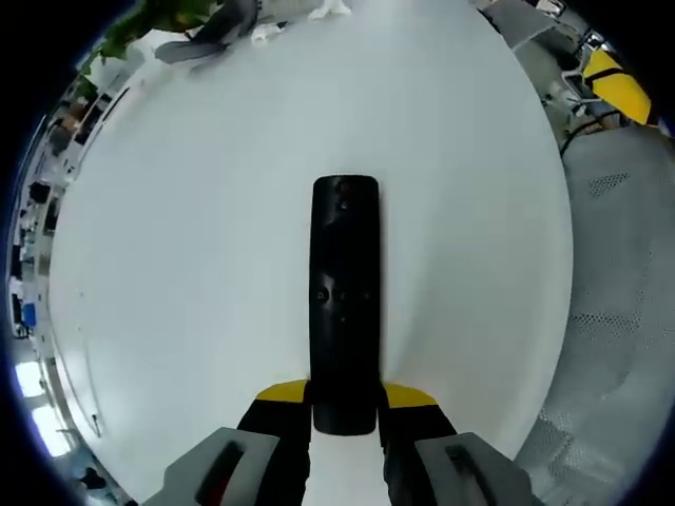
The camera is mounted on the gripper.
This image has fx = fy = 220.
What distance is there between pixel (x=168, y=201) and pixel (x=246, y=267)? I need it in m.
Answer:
About 0.109 m.
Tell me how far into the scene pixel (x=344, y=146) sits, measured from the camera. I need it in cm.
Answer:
About 13.6 cm.
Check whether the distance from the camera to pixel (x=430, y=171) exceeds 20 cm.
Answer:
No.
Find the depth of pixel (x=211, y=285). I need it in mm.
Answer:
About 133 mm.
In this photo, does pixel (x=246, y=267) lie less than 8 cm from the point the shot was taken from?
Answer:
No.
